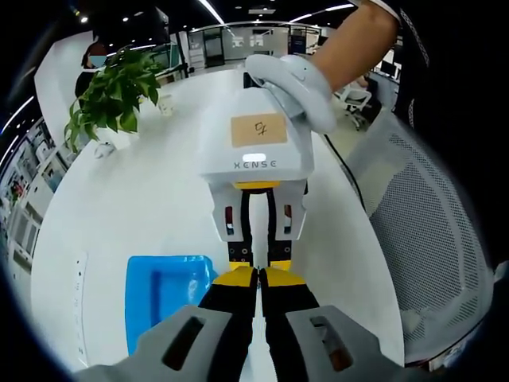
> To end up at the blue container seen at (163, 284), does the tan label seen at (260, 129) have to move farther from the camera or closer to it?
Farther.
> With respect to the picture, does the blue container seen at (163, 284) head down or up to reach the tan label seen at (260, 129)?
Up.
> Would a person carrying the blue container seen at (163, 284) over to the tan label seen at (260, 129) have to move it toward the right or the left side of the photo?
Right.
